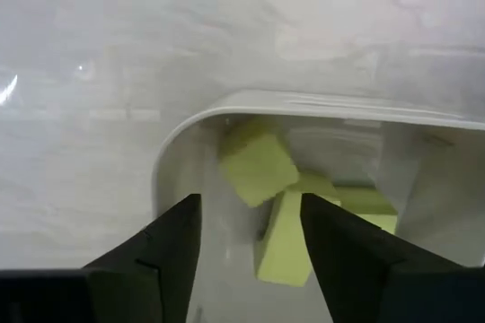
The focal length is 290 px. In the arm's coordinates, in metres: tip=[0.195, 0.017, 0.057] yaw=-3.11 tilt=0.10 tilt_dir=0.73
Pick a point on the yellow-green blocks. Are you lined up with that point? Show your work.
Yellow-green blocks: at (273, 189)
Spot straight below the gripper: (257, 169)
Error right in the image ≈ 0.008 m
Error up in the image ≈ -0.010 m
Image right, in the arm's axes = (cos(yaw), sin(yaw)) = (cos(-3.11), sin(-3.11)) = (-1.000, -0.032)
Image up, in the arm's axes = (-sin(yaw), cos(yaw)) = (0.032, -1.000)
Move = error right · image right + error up · image up = 0.008 · (-1.000, -0.032) + (-0.010) · (0.032, -1.000) = (-0.008, 0.010) m
Goal = tip + move = (0.195, 0.017) + (-0.008, 0.010) = (0.187, 0.027) m
Length of the move = √((-0.008)² + 0.010²) = 0.013 m
Lined up (within 0.02 m)? 0.013 < 0.02, so yes
